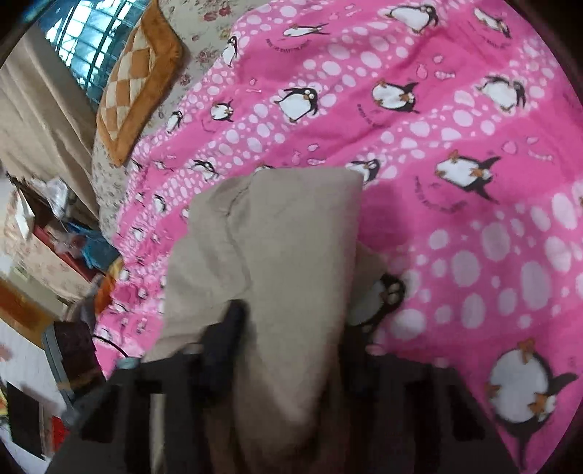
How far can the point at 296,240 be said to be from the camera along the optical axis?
0.110 metres

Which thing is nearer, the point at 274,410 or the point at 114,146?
the point at 274,410

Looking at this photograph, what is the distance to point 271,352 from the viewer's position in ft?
0.293

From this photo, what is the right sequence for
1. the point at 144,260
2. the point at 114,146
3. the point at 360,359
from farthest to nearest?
the point at 144,260, the point at 114,146, the point at 360,359

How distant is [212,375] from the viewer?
68 millimetres

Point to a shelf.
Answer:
(47,233)

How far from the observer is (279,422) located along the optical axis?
0.235 feet

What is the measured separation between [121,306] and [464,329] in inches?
30.14

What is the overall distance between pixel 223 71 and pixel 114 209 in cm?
69.1

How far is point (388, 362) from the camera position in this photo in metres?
0.067

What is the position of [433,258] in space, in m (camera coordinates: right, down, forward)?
(0.085, 0.005, 0.104)

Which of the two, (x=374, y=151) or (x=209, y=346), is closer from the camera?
(x=209, y=346)

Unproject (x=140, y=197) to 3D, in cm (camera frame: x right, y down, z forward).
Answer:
(-38.0, -14.0, 50.2)

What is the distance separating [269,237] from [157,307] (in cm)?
39.2

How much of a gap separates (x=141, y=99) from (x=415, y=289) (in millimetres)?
546

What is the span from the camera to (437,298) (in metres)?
0.091

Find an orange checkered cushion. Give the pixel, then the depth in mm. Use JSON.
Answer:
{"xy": [135, 84], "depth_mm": 300}

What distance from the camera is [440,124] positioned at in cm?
13.8

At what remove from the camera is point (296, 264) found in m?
0.105
